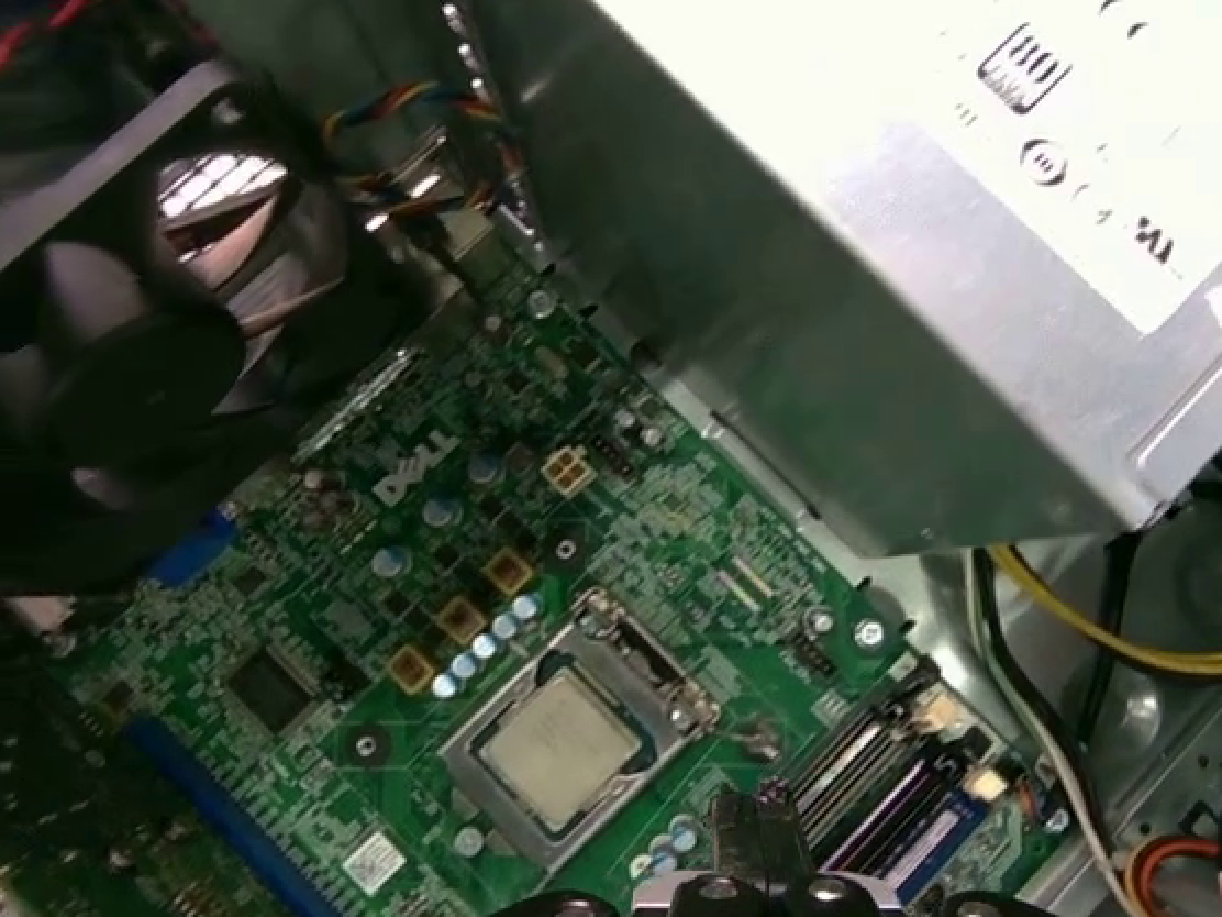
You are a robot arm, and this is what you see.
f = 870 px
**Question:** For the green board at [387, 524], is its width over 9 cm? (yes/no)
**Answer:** yes

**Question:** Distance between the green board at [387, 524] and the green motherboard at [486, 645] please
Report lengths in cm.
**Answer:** 4.5 cm

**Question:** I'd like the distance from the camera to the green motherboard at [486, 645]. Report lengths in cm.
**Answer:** 23.2 cm

